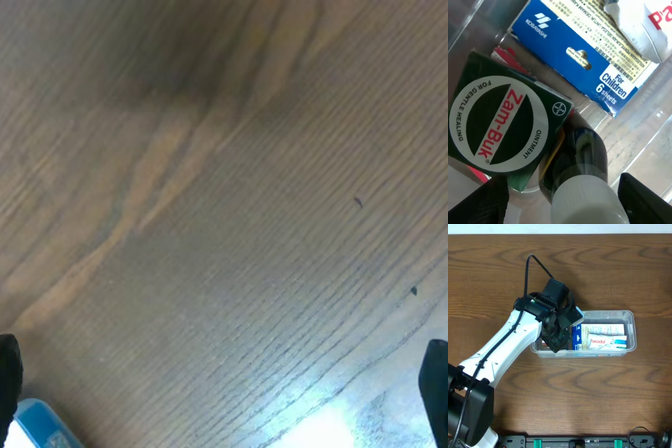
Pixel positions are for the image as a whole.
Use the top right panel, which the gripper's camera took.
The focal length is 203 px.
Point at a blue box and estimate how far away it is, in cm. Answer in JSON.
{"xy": [575, 52], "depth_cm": 14.0}
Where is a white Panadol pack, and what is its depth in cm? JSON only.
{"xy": [656, 25], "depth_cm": 12.5}
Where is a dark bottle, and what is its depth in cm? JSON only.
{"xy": [584, 149], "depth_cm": 10.2}
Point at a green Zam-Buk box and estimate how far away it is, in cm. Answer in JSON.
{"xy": [501, 125], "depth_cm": 11.2}
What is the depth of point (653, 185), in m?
0.211
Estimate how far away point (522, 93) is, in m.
0.109
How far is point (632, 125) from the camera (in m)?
0.192
